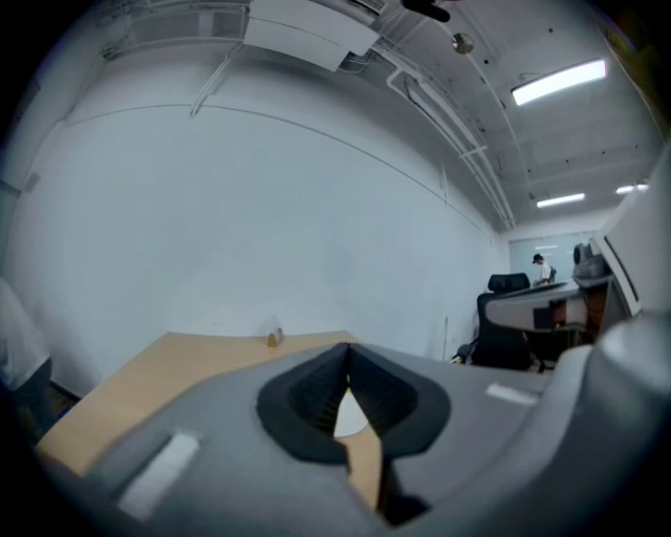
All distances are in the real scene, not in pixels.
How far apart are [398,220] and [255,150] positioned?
111.7 cm

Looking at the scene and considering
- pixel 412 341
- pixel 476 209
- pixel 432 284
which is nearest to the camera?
pixel 412 341

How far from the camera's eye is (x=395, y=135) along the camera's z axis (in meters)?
1.33

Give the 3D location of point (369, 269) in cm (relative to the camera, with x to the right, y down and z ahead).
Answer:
(19.9, 1.3, 103.7)

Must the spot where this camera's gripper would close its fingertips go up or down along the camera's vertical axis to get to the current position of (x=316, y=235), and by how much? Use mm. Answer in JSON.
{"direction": "up", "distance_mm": 232}

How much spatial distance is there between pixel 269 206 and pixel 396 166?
46.89 inches

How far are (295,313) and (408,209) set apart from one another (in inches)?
48.09

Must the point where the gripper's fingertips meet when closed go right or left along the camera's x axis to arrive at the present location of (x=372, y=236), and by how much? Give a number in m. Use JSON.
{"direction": "right", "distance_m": 0.220}

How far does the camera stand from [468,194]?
7.059 feet

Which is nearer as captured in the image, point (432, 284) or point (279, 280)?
point (279, 280)

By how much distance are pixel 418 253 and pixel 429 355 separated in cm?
102.8

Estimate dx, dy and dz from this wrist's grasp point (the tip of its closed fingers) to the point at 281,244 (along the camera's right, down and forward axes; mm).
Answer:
(-308, -168, 675)

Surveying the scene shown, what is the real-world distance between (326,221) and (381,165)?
0.77 meters

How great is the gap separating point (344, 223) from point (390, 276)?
504 millimetres

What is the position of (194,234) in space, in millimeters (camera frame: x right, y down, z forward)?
(-687, -155, 588)

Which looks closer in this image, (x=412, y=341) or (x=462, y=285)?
(x=412, y=341)

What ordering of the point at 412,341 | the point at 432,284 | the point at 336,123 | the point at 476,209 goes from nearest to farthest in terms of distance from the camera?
1. the point at 336,123
2. the point at 412,341
3. the point at 432,284
4. the point at 476,209

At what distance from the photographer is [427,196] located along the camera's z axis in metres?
1.46

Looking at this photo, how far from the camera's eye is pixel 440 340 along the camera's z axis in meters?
1.45

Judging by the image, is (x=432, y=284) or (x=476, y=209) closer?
(x=432, y=284)

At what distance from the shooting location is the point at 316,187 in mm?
891

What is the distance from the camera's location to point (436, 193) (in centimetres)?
156.8

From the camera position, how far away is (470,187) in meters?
2.28

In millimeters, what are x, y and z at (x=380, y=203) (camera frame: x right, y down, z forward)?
(303, -474, 1122)

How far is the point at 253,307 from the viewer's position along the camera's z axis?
70.4 cm

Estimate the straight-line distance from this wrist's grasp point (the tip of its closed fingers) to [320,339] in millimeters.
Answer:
736

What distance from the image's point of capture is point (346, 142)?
3.359ft
